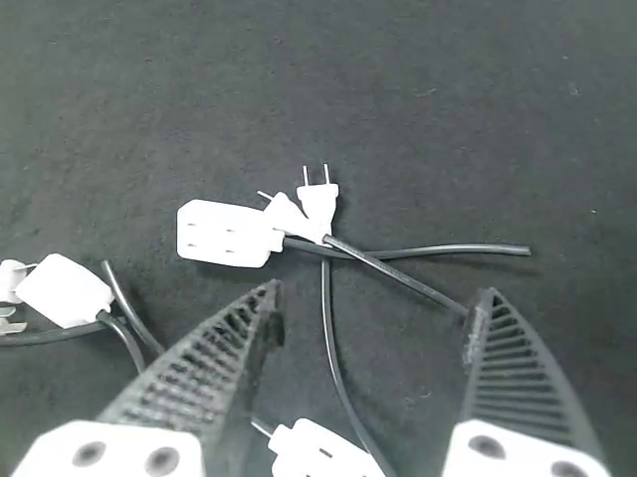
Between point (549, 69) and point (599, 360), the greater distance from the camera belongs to point (549, 69).
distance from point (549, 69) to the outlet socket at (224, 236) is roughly 0.23 m
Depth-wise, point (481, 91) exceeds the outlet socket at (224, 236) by 0.05 m.
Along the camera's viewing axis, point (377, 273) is 0.24 m out.
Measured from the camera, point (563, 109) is 0.27 m away.
